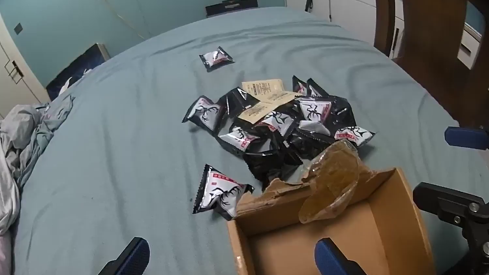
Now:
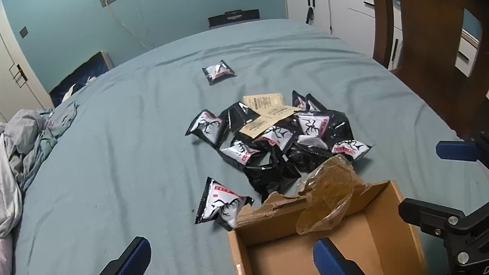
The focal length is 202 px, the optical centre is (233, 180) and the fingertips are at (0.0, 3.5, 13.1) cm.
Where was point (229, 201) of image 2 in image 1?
[228, 189]
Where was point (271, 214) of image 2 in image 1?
[273, 203]
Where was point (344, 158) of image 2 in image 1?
[349, 144]
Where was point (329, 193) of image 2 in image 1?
[334, 180]
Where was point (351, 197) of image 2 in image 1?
[356, 185]
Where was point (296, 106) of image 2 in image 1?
[296, 91]
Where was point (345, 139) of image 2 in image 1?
[348, 125]
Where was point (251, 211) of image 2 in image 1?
[251, 200]
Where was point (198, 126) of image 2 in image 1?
[196, 112]
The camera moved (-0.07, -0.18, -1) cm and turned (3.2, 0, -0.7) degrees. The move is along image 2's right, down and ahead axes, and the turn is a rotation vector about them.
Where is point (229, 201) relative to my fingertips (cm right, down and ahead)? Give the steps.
Same point in image 1: (228, 189)
Lens distortion: small
Without the rotation = (228, 189) rotated by (-3.2, 0, 0.7) degrees = (228, 200)
Parallax in x = 228 − 229 = -1 px, too small to triangulate
Depth by eye ≈ 23.1 cm
Right of the camera = (x − centre x) × depth / focal length = (229 − 233) × 23.1 / 202 = -0.5 cm
Down from the camera = (y − centre y) × depth / focal length = (201 − 180) × 23.1 / 202 = 2.4 cm
From the fingertips = (right, down, depth) − fingertips = (-0.5, 2.4, 23.1) − (0.0, 3.5, 13.1) = (-0.5, -1.1, 10.0) cm
Between the fingers? no
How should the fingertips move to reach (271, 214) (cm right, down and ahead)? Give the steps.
Same point in image 1: (273, 203)
Lens distortion: small
Without the rotation = (273, 203) rotated by (-3.2, 0, 0.7) degrees = (273, 215)
Parallax in x = 273 − 271 = 2 px, too small to triangulate
Depth by eye ≈ 16.6 cm
Right of the camera ≈ 3.3 cm
Down from the camera ≈ 2.9 cm
From the fingertips = (right, down, depth) − fingertips = (3.3, 2.9, 16.6) − (0.0, 3.5, 13.1) = (3.3, -0.6, 3.5) cm
Between the fingers? no
